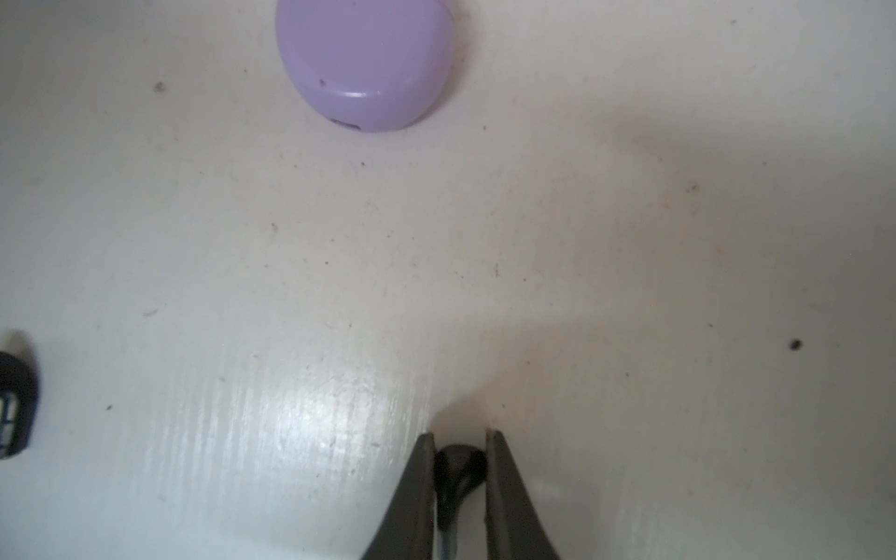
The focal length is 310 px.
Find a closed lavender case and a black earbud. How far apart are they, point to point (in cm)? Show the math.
Closed lavender case: at (366, 62), depth: about 8.2 cm
Black earbud: at (459, 465), depth: about 9.3 cm
Offset in the image plane: about 10.7 cm
Depth offset = 9.3 - 8.2 = 1.1 cm
Distance = sqrt(offset in the image plane^2 + depth offset^2) = sqrt(10.7^2 + 1.1^2) = 10.8 cm
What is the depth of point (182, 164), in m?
0.101
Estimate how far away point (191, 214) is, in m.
0.100
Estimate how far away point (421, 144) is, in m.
0.099
